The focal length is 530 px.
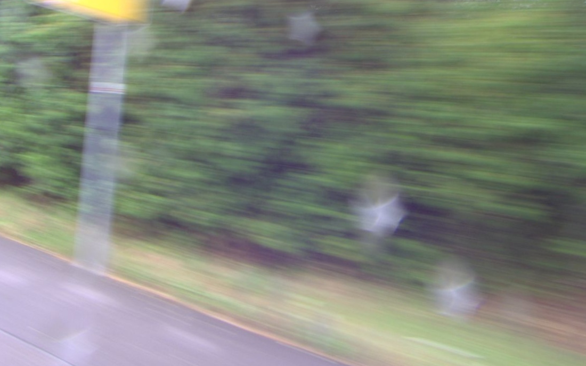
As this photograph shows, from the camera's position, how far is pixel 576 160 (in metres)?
3.91

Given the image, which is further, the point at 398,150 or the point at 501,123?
the point at 398,150

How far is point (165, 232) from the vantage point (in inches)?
251

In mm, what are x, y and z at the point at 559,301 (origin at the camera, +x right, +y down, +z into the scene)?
(2346, 1005, 4720)

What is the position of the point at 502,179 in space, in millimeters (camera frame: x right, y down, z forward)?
(1682, -28, 4270)

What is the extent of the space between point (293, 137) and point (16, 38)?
423 cm

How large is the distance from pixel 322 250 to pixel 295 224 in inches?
15.0

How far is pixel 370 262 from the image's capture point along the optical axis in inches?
215

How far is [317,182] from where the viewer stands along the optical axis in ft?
16.3

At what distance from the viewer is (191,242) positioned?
5.61 m

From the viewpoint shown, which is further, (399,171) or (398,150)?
(399,171)

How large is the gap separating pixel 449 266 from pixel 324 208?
129 centimetres

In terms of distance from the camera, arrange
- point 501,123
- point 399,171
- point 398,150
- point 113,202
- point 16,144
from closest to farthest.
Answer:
point 501,123 < point 398,150 < point 399,171 < point 113,202 < point 16,144

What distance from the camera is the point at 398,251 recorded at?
5.32m

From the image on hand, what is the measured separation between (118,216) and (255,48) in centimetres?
304

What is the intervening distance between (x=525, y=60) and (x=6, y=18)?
20.5 feet

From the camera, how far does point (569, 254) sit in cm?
477

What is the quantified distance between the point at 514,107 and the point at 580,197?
136 cm

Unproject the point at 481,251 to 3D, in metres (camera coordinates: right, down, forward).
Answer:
(1.70, 0.59, 4.80)

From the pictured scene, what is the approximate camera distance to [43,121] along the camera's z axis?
7086mm

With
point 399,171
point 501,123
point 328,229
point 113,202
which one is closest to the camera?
point 501,123

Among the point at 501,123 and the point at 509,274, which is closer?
the point at 501,123

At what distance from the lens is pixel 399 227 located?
5081 mm
